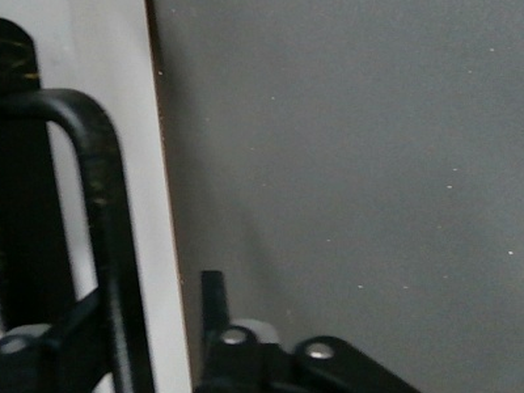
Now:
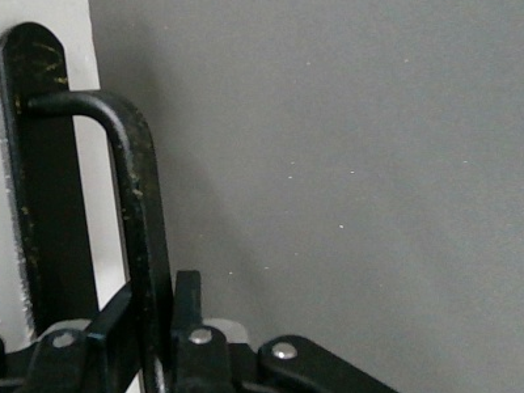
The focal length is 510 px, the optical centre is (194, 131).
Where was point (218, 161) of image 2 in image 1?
[359, 158]
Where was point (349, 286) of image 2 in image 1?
[510, 322]
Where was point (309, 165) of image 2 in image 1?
[477, 174]
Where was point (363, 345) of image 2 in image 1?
out of view
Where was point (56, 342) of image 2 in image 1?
on the gripper
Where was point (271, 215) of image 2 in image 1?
[419, 227]
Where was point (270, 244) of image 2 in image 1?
[414, 260]
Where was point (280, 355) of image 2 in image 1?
on the gripper
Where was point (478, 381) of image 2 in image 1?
out of view
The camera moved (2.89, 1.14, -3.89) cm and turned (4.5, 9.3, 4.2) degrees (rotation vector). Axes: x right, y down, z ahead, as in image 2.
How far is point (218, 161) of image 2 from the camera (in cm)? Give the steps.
Same point in image 1: (359, 158)
Lens distortion: small
Without the rotation = (359, 158) rotated by (-4.5, -9.3, -4.2) degrees = (275, 188)
Disparity in x = 275 − 218 = 57 px
Pixels from centre = 275 − 194 = 81 px
Depth = (focal length × move right − pixels from centre × move ahead) / disparity = (510 × 2.89 − 81 × (-3.89)) / 57 = (1473.9 − (-315.09)) / 57 = 1788.99 / 57 = 31.4 cm
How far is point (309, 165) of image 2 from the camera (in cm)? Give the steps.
Same point in image 1: (477, 174)
Lens distortion: small
Without the rotation = (477, 174) rotated by (-4.5, -9.3, -4.2) degrees = (382, 193)
Disparity in x = 382 − 309 = 73 px
Pixels from centre = 382 − 194 = 188 px
Depth = (focal length × move right − pixels from centre × move ahead) / disparity = (510 × 2.89 − 188 × (-3.89)) / 73 = (1473.9 − (-731.32)) / 73 = 2205.22 / 73 = 30.2 cm
